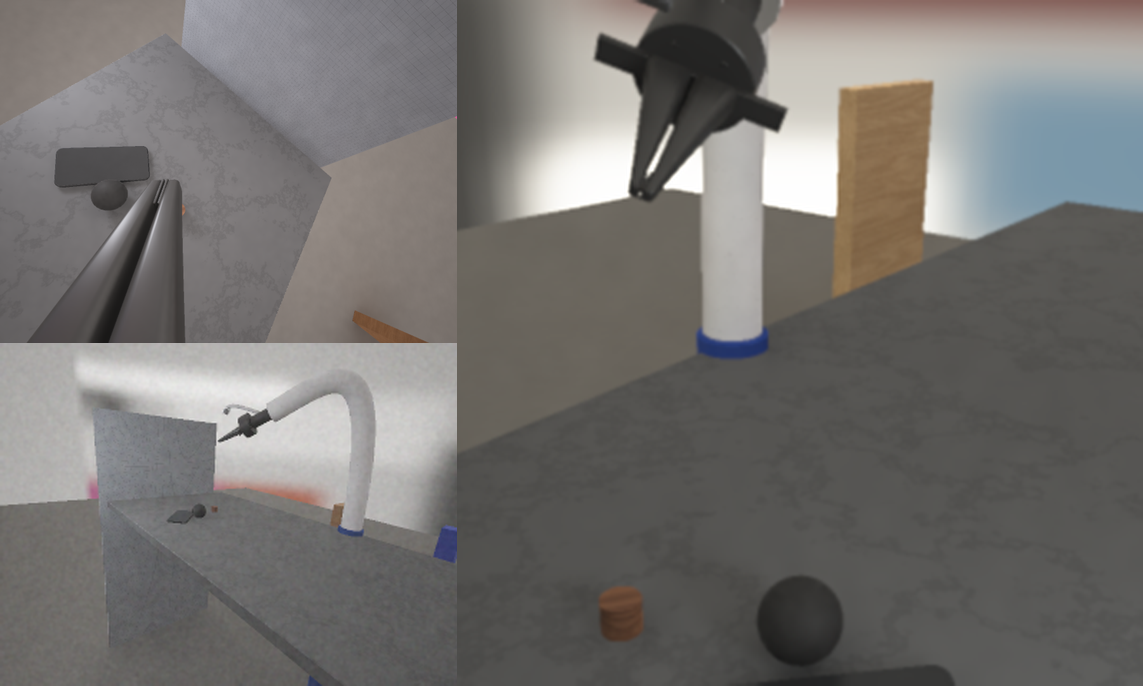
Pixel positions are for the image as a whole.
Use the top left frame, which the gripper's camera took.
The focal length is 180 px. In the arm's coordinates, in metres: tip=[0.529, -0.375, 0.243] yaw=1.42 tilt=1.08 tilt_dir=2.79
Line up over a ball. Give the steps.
Ball: pixel (109, 195)
Going straight down, the gripper lands at: (165, 215)
Error right in the picture ≈ -0.092 m
Error up in the picture ≈ 0.028 m
Picture right, in the arm's axes = (cos(yaw), sin(yaw)) = (cos(1.42), sin(1.42)) = (0.150, 0.989)
Picture up, in the arm's axes = (-sin(yaw), cos(yaw)) = (-0.989, 0.150)
Move = error right × picture right + error up × picture up = -0.092 × (0.150, 0.989) + 0.028 × (-0.989, 0.150) = (-0.041, -0.087) m
Goal = tip + move = (0.529, -0.375) + (-0.041, -0.087) = (0.488, -0.462) m
Distance to move = √((-0.041)² + (-0.087)²) = 0.096 m
Lined up to begin with (within 0.02 m)? 0.096 ≥ 0.02, so no
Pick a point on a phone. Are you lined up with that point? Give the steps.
Phone: pixel (100, 165)
Going straight down, the gripper lands at: (165, 215)
Error right in the picture ≈ -0.130 m
Error up in the picture ≈ 0.095 m
Picture right, in the arm's axes = (cos(yaw), sin(yaw)) = (cos(1.42), sin(1.42)) = (0.150, 0.989)
Picture up, in the arm's axes = (-sin(yaw), cos(yaw)) = (-0.989, 0.150)
Move = error right × picture right + error up × picture up = -0.130 × (0.150, 0.989) + 0.095 × (-0.989, 0.150) = (-0.113, -0.114) m
Goal = tip + move = (0.529, -0.375) + (-0.113, -0.114) = (0.416, -0.489) m
Distance to move = √((-0.113)² + (-0.114)²) = 0.161 m
Lined up (within 0.02 m)? 0.161 ≥ 0.02, so no
